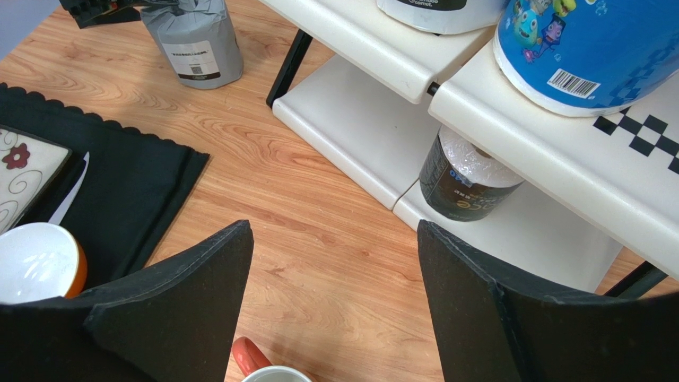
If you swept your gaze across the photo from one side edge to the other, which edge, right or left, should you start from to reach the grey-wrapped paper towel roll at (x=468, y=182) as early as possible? right
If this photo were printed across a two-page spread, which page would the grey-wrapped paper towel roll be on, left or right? right
